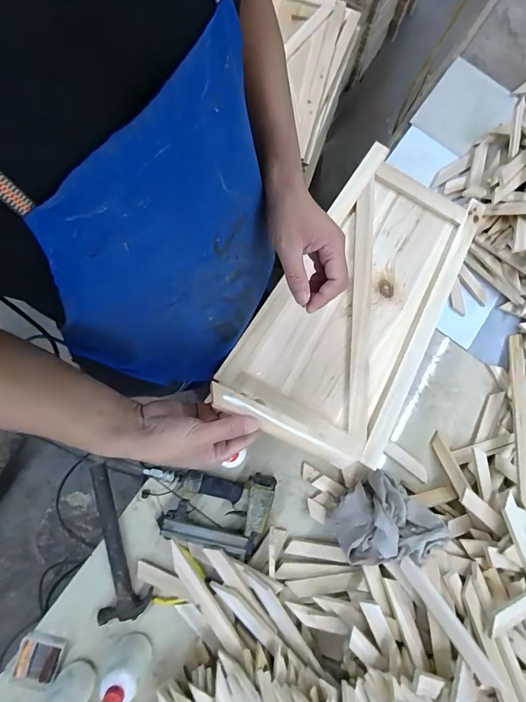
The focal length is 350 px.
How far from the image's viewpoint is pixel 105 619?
62.0 cm

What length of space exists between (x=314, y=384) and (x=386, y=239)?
0.26m

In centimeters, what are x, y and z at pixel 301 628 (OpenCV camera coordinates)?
(6.9, 49.6, 62.1)

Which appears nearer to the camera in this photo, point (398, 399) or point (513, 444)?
point (398, 399)

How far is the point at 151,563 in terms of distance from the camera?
2.163 ft

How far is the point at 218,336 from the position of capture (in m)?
0.46

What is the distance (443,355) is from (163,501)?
653 mm

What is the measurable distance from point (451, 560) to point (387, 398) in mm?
321

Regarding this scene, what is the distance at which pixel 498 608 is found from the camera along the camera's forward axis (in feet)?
1.79

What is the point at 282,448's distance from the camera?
0.72 metres

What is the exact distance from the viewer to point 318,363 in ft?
1.67

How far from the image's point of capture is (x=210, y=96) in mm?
255

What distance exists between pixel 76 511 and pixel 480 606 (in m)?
1.26

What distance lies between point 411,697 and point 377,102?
6.703ft

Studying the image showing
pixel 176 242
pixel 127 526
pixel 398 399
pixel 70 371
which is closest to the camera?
pixel 176 242

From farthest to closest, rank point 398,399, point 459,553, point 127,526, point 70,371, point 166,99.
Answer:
point 127,526
point 459,553
point 398,399
point 70,371
point 166,99

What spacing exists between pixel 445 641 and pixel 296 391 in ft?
1.54

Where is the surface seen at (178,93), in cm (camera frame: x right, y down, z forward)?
(-5.5, -17.0, 23.2)

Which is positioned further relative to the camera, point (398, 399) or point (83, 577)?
point (83, 577)

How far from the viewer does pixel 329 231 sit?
361mm

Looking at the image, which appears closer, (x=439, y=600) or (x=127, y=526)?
(x=439, y=600)

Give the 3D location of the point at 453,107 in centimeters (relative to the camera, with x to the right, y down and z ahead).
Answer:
(48.6, -61.8, 86.4)

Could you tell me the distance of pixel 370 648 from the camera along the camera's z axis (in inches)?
21.69
